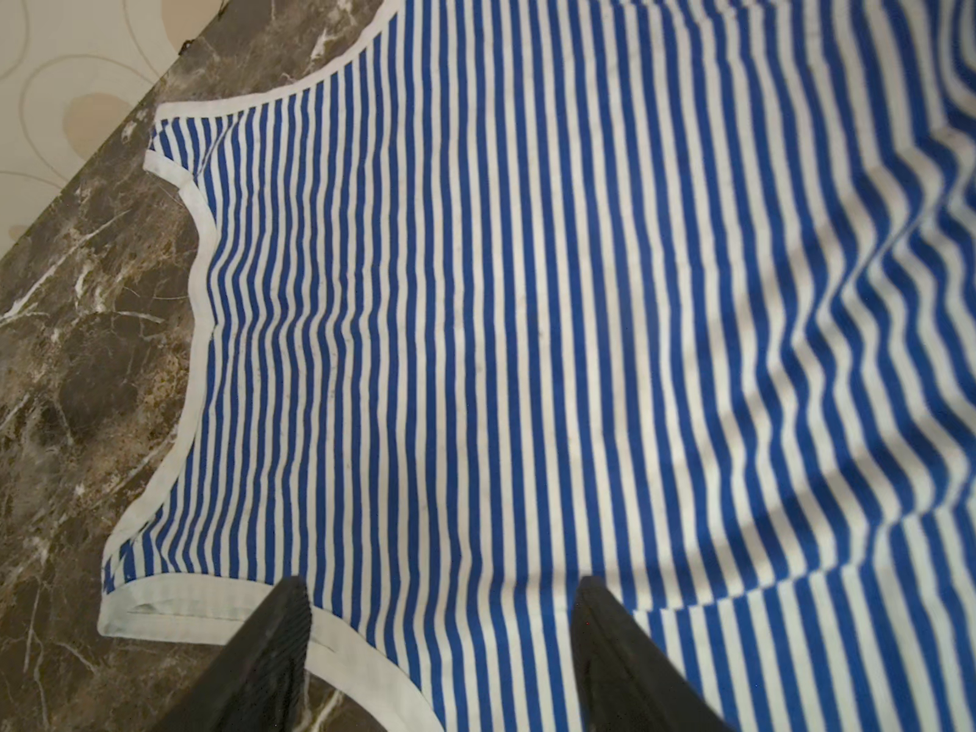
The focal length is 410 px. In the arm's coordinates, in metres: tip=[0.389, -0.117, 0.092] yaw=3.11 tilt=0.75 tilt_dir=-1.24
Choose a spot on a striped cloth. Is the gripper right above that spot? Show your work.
Striped cloth: pixel (612, 272)
Spot straight below the gripper: (500, 537)
Error right in the image ≈ 0.052 m
Error up in the image ≈ 0.102 m
Image right, in the arm's axes = (cos(yaw), sin(yaw)) = (cos(3.11), sin(3.11)) = (-1.000, 0.032)
Image up, in the arm's axes = (-sin(yaw), cos(yaw)) = (-0.032, -1.000)
Move = error right · image right + error up · image up = 0.052 · (-1.000, 0.032) + 0.102 · (-0.032, -1.000) = (-0.055, -0.100) m
New position = tip + move = (0.389, -0.117) + (-0.055, -0.100) = (0.334, -0.217) m
Distance to move = √((-0.055)² + (-0.100)²) = 0.114 m
Lined up (within 0.02 m)? 0.114 ≥ 0.02, so no
